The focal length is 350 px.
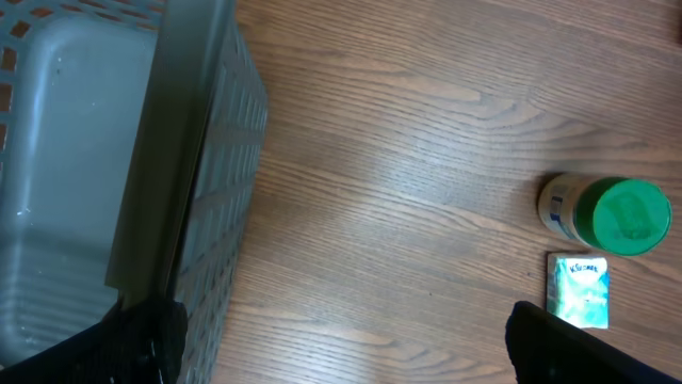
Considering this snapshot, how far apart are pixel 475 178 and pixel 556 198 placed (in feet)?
0.255

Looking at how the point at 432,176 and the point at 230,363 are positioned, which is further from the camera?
the point at 230,363

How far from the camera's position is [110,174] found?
1.173 feet

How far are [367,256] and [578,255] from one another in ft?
0.727

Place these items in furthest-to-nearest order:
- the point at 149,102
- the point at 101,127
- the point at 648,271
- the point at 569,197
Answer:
the point at 648,271
the point at 101,127
the point at 569,197
the point at 149,102

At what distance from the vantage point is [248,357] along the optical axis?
1.301 feet

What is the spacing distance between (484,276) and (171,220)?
1.178ft

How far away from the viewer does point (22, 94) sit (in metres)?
0.340

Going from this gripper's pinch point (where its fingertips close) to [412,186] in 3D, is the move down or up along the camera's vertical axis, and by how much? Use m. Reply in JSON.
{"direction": "up", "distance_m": 0.041}

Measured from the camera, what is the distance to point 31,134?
350mm

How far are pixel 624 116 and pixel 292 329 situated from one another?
427mm

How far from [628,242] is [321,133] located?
294mm

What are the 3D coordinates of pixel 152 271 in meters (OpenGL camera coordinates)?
(-0.055, -0.023, -0.101)

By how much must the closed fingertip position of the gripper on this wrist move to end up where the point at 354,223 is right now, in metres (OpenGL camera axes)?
(0.014, 0.001, -0.282)

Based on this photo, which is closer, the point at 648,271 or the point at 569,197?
the point at 569,197

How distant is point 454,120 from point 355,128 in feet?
0.343

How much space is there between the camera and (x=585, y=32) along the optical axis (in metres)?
0.353

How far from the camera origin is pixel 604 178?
300 millimetres

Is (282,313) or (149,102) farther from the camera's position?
(282,313)

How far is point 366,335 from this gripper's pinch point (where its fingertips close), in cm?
32.4

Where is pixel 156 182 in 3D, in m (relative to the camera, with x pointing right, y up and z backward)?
(-0.054, 0.003, -0.099)

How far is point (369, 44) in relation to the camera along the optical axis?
0.356 metres

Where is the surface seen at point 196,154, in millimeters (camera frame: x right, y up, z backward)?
(-43, 12, -103)

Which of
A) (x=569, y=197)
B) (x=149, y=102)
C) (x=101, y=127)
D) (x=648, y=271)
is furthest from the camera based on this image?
(x=648, y=271)

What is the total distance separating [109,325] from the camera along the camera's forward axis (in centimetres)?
7.2

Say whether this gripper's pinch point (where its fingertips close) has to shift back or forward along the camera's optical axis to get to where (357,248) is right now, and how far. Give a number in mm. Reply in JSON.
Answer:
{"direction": "forward", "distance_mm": 285}

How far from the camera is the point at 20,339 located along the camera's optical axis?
0.370 metres
